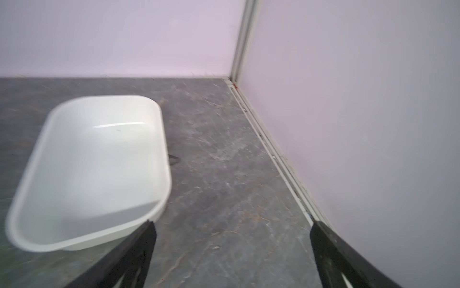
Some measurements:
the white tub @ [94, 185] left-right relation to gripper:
left
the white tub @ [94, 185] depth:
262mm
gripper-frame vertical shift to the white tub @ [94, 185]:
94mm down
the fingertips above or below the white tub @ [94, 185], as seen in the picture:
below
